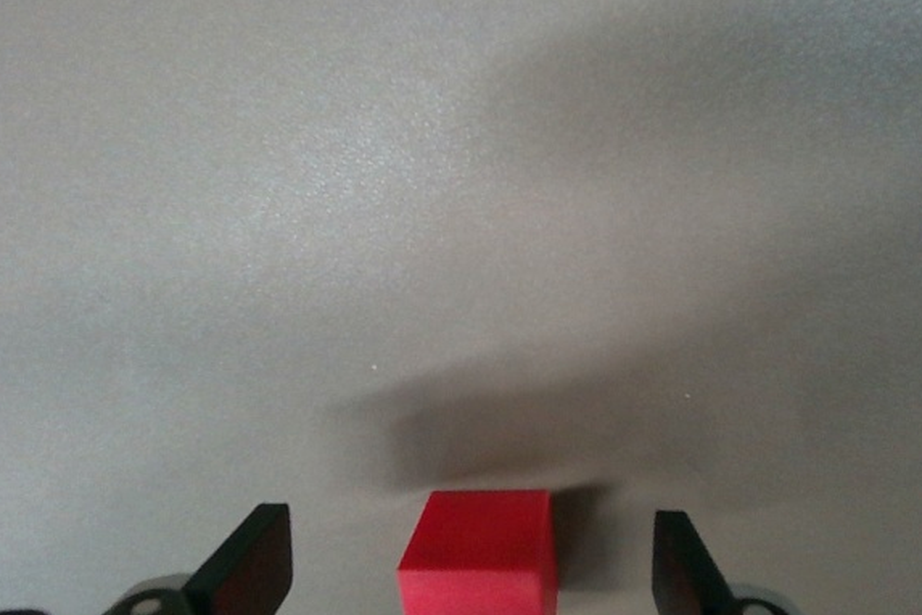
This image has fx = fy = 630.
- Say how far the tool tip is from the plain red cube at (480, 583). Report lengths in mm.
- 13 mm
